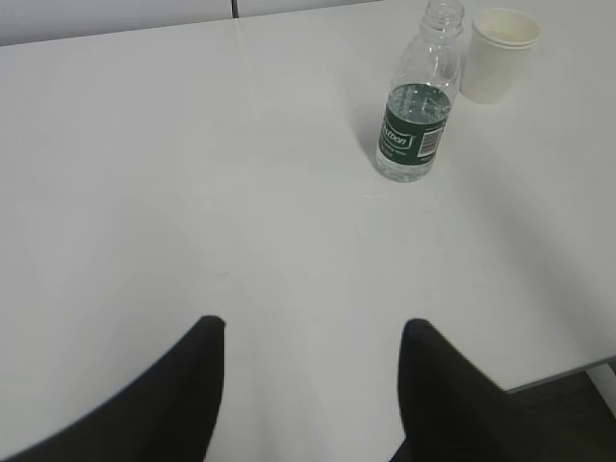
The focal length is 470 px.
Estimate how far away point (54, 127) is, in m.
0.51
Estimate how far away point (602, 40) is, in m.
0.66
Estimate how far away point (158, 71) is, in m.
0.58
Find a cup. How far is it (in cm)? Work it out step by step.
Location: (499, 55)
Edge pixels: (470, 43), (522, 69)
Size in the image = sqrt((522 - 470)^2 + (69 - 43)^2) = 58 px
Real size: about 6.4 cm
Depth = focal length * real size / size in the image = 470 * 6.4 / 58 = 51.9 cm
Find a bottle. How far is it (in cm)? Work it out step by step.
Location: (416, 106)
Edge pixels: (393, 79), (454, 100)
Size in the image = sqrt((454 - 393)^2 + (100 - 79)^2) = 65 px
Real size: about 5.5 cm
Depth = focal length * real size / size in the image = 470 * 5.5 / 65 = 39.8 cm
